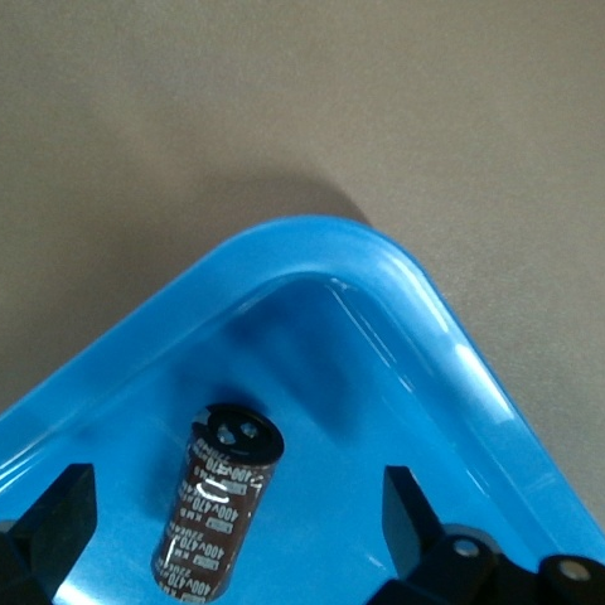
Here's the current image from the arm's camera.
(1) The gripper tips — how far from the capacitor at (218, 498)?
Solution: 0.9 inches
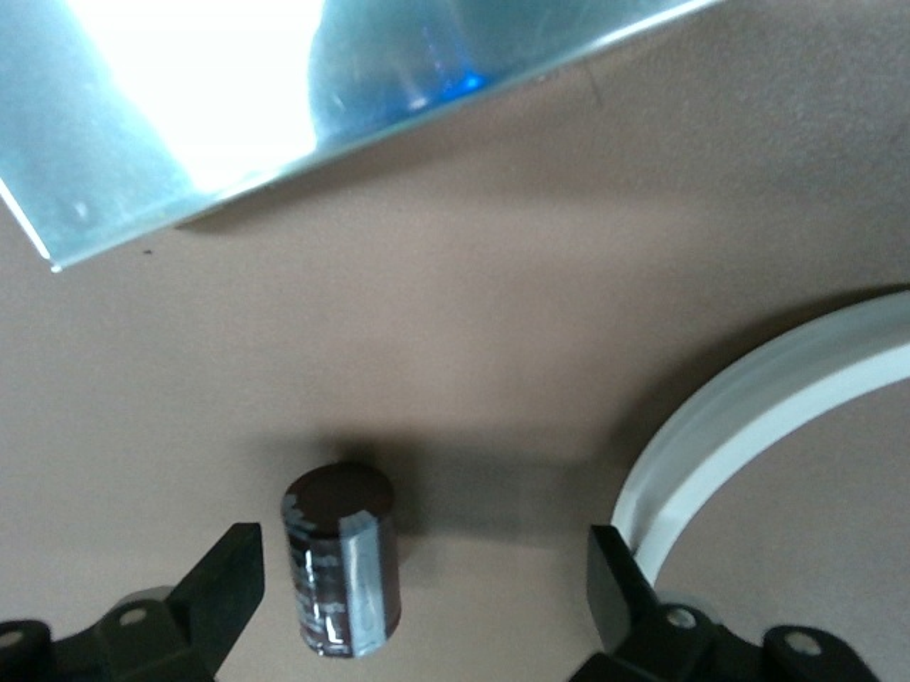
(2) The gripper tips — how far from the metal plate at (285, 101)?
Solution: 5.1 inches
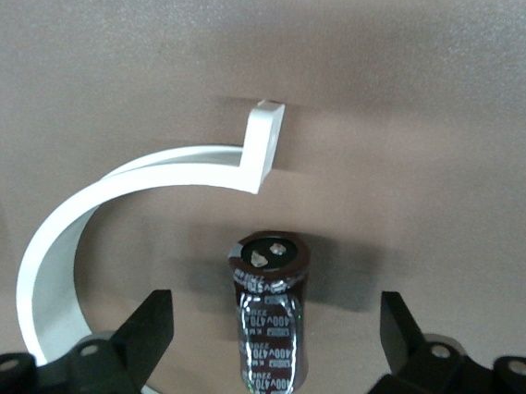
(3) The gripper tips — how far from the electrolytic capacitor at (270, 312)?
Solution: 1.6 inches
